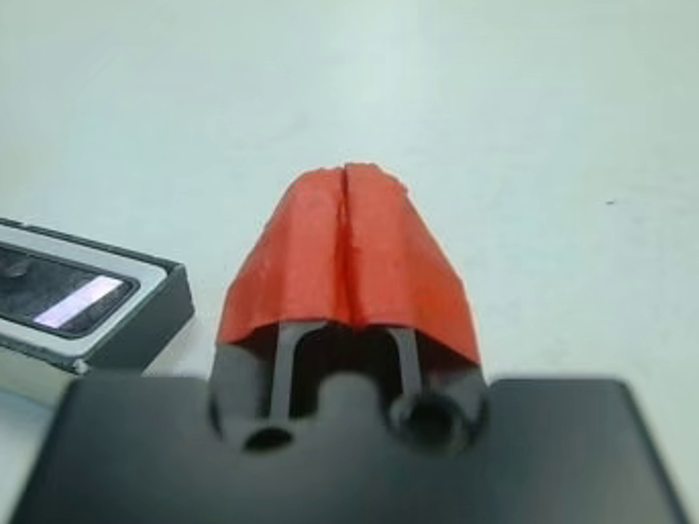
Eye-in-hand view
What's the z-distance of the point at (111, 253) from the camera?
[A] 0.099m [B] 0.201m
B

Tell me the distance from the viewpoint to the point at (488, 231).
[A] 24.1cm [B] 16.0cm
A

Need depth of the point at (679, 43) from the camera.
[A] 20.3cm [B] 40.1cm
B

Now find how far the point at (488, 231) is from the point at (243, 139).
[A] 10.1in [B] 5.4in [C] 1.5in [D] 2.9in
B

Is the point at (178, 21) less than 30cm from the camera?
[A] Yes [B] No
B

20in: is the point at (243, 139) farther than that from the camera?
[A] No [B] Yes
A

